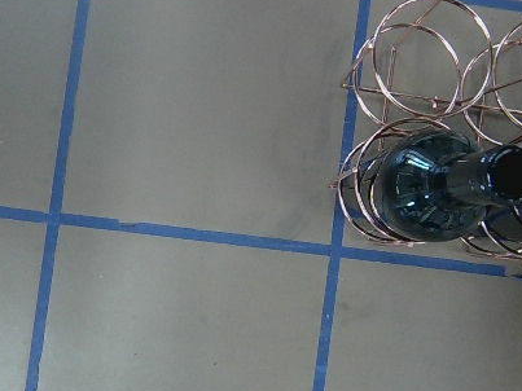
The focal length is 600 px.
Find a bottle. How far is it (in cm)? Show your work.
Pixel: (435, 183)
Edge pixels: (442, 239), (465, 137)
Size in pixels = √((465 − 442)² + (239 − 137)²) = 105 px
Physical size ≈ 6.4 cm
Distance = focal length × physical size / size in pixels = 600 × 6.4 / 105 = 36.6 cm
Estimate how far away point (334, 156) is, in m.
0.53
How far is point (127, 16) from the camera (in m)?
0.52
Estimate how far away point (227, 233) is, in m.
0.52
